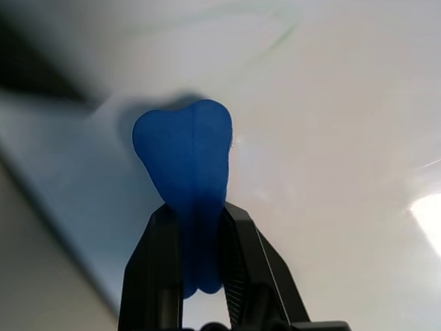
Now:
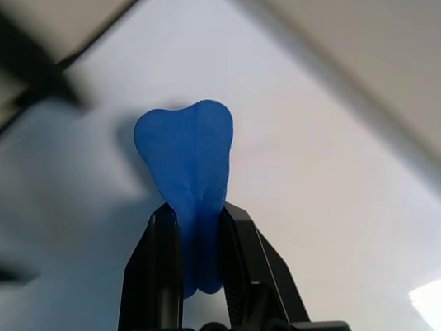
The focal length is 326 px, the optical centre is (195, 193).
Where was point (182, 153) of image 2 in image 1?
moved
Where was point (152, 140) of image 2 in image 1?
moved
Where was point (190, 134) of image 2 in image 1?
moved
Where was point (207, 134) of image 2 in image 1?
moved
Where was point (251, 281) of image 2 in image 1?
on the gripper
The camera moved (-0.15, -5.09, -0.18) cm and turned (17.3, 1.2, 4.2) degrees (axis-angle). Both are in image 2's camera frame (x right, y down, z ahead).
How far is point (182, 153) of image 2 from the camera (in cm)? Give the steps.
Match in image 1: it moved, so can't triangulate
Depth ~ 11.8 cm
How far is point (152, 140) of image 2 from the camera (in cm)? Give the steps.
Match in image 1: it moved, so can't triangulate
Depth ~ 11.7 cm
